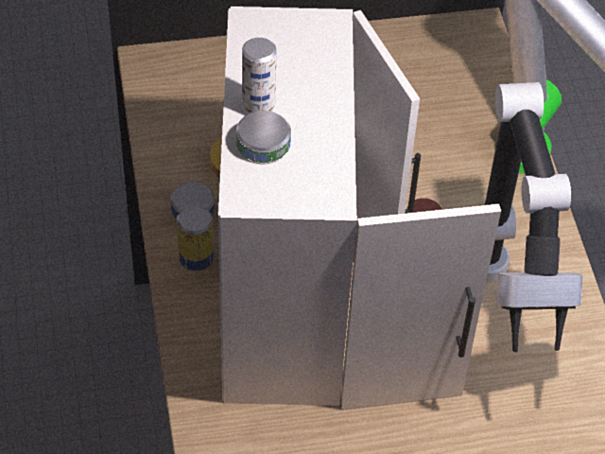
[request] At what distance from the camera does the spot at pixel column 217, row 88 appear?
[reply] 3.21 meters.
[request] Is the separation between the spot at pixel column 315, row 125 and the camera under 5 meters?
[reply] Yep.
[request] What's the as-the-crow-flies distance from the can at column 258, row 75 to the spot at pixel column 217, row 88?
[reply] 0.85 meters.
